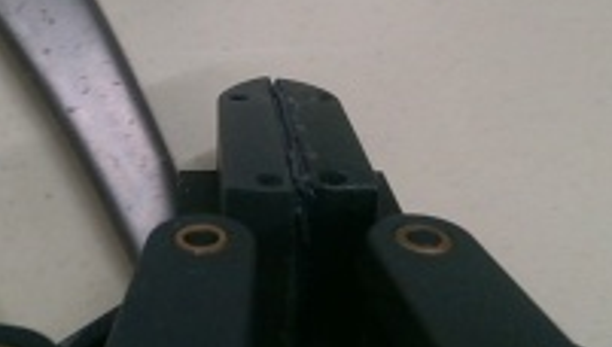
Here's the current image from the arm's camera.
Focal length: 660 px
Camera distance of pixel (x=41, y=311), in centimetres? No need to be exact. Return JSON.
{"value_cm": 9}

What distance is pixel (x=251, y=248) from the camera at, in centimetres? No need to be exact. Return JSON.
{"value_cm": 7}

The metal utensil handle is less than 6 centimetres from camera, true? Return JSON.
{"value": false}

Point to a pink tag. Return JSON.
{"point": null}

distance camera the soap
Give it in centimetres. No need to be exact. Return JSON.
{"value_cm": null}

